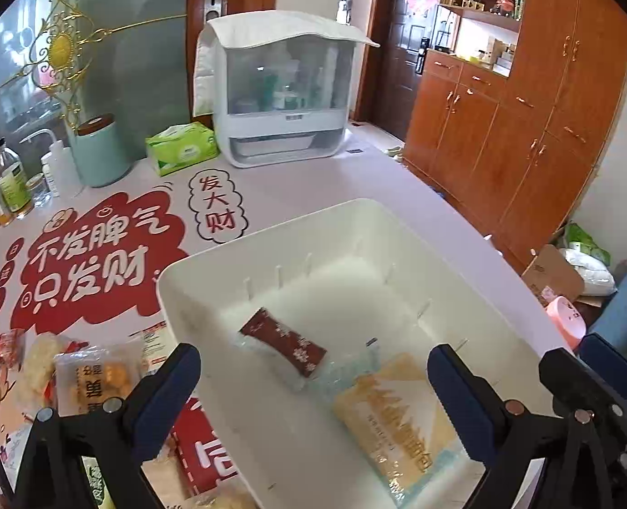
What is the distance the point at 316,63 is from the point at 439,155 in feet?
5.671

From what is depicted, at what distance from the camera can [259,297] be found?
0.301m

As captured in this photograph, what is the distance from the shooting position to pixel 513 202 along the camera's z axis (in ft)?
4.567

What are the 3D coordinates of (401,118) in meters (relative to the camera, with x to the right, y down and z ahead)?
(0.947, -1.464, 2.650)

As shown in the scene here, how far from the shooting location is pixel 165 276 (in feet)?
0.692

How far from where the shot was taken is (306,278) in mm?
330

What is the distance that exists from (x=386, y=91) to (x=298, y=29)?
2.877 m

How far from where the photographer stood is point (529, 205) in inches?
50.77

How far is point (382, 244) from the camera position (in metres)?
0.322

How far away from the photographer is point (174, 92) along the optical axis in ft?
1.668

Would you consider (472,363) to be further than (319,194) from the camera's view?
No

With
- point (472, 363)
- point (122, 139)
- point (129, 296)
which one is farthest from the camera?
point (122, 139)

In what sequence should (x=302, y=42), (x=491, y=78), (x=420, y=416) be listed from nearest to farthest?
(x=420, y=416) → (x=302, y=42) → (x=491, y=78)

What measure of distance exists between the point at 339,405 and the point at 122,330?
24.8cm

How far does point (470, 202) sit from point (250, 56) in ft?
5.901

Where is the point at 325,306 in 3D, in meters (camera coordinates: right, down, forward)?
(0.013, 0.058, 0.308)

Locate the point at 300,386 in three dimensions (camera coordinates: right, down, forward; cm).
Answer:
(-1.1, 12.2, 23.7)

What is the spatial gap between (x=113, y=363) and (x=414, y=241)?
0.318 meters

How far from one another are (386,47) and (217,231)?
3205 millimetres

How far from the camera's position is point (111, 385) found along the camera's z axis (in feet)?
0.561

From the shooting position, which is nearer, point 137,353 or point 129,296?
point 137,353

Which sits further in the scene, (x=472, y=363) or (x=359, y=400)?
(x=472, y=363)

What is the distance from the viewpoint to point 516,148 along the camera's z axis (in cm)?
126.1
